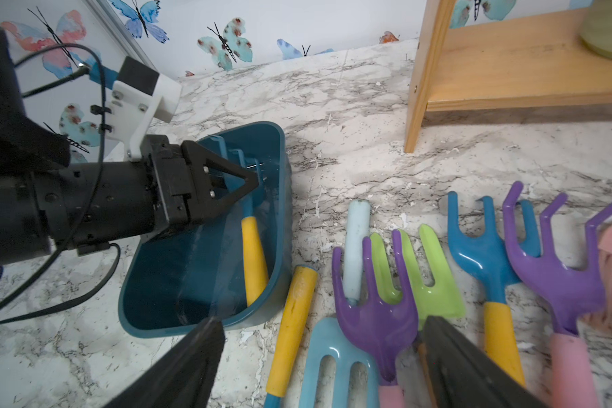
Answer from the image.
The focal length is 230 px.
Given the gripper's current pointing direction, how far ahead of the fingertips is the green fork? Round it. Spell it out. Answer: eight centimetres
Should the hand be moved left or right to match up with the green fork? Answer: right
